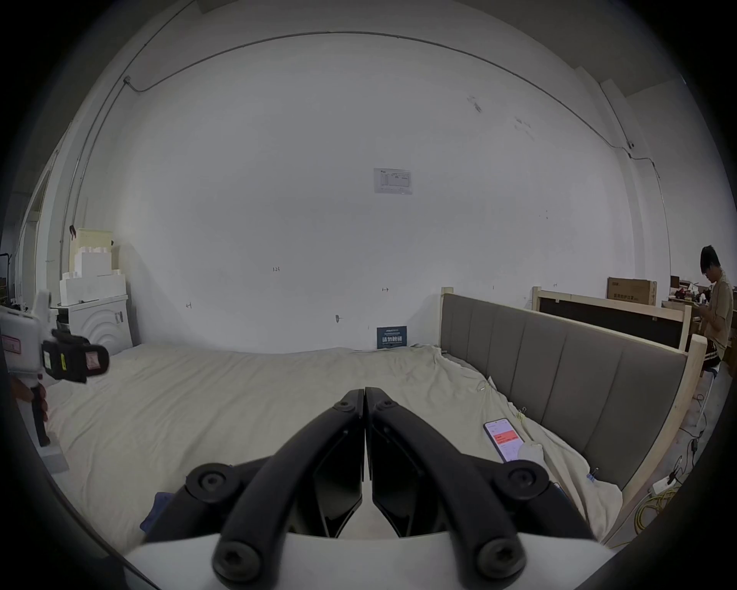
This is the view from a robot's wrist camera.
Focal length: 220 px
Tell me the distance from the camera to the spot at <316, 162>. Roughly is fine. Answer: 43 inches
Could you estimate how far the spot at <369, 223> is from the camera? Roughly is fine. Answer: 46 inches
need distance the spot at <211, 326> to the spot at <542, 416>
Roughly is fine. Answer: 63 inches
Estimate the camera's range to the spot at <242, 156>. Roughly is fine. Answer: 40 inches
